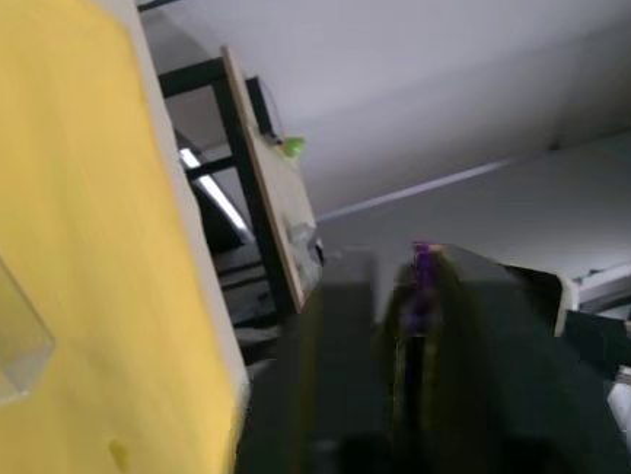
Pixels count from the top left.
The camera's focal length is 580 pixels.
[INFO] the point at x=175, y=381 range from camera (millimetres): 449
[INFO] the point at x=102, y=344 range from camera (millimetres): 347
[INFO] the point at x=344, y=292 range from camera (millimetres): 77
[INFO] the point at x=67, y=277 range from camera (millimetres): 331
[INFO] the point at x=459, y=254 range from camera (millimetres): 88
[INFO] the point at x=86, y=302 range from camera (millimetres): 343
